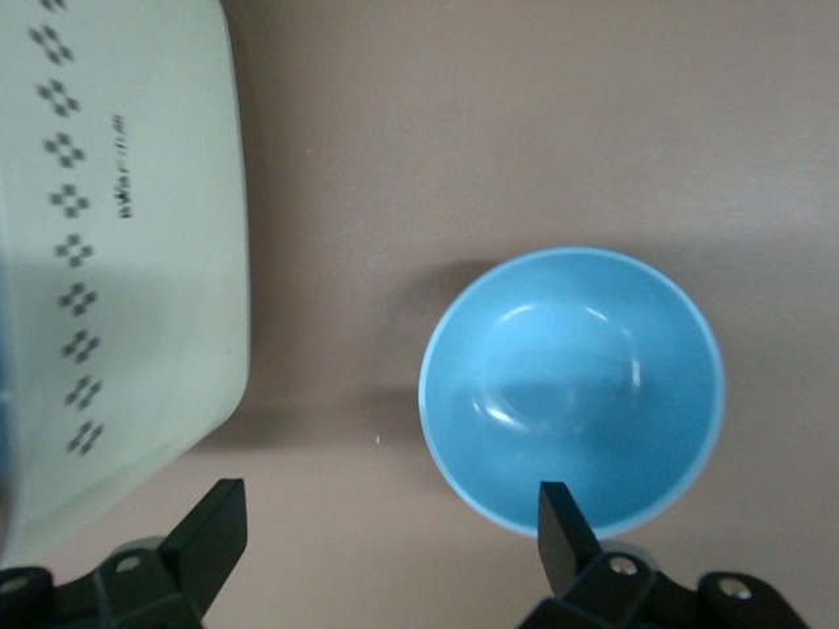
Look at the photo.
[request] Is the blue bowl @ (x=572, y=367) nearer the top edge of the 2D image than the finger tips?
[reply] Yes.
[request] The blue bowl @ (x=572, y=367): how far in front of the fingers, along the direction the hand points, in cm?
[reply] 10.6 cm from the fingertips.
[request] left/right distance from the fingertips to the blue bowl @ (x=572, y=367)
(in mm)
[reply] Roughly 88 mm right for the blue bowl @ (x=572, y=367).
